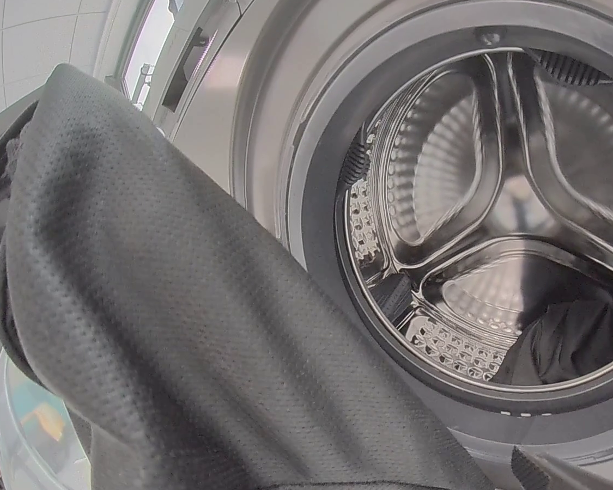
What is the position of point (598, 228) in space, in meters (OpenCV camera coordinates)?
(0.380, -0.045, 0.255)

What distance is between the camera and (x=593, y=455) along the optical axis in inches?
3.34

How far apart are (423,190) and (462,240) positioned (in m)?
0.112

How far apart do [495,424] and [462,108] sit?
1.416 ft

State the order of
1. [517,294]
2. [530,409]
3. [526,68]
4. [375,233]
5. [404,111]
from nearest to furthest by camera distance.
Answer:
[530,409] → [526,68] → [517,294] → [404,111] → [375,233]

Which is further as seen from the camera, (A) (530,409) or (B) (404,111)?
(B) (404,111)

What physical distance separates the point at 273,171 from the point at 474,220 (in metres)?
0.308

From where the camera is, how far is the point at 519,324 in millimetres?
376

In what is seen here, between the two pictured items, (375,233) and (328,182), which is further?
(375,233)

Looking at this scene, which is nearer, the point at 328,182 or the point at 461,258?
the point at 328,182

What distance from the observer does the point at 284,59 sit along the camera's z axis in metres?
0.203

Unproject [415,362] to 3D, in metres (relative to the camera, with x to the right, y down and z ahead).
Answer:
(0.116, 0.126, 0.273)

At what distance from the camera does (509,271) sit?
14.50 inches

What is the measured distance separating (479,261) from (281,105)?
371 millimetres

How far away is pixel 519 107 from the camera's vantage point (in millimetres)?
308

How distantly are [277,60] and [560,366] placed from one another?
407 millimetres

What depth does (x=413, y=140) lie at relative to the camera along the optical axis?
45.1 centimetres

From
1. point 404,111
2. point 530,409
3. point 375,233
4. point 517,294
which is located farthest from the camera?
point 375,233

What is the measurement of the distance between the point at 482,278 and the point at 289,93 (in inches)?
15.74

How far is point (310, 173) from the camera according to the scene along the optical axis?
8.55 inches

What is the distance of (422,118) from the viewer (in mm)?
430

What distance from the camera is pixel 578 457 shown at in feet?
0.306

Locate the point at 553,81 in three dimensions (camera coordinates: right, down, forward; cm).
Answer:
(31.2, -24.7, 27.5)
